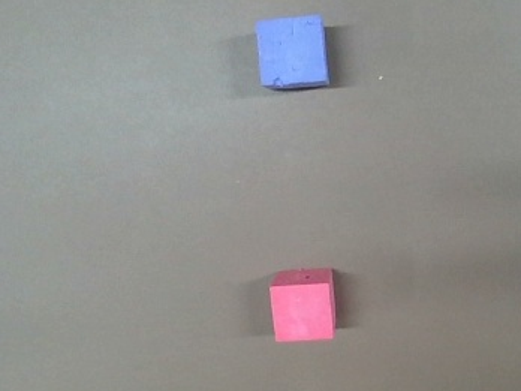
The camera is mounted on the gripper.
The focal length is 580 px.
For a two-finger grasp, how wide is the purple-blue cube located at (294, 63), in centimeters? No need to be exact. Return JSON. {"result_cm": 6}
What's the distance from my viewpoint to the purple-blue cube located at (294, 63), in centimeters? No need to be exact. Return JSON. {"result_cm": 54}
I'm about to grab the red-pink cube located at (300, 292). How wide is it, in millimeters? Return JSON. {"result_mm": 63}
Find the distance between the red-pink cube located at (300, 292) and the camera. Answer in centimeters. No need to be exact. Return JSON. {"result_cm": 58}
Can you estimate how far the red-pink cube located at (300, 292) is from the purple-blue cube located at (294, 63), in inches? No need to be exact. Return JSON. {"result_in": 9}
